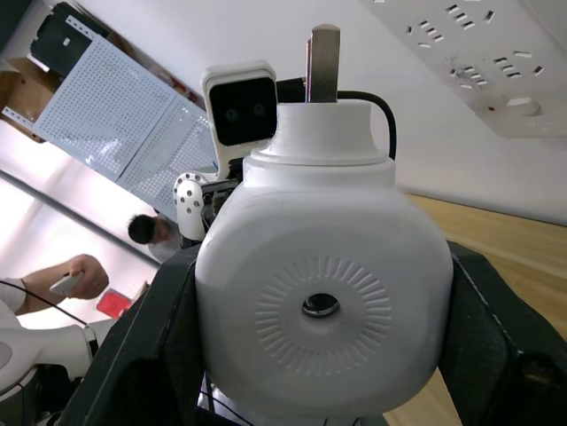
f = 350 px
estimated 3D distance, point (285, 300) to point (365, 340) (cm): 2
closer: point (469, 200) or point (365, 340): point (365, 340)
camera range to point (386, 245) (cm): 7
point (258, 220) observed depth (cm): 7
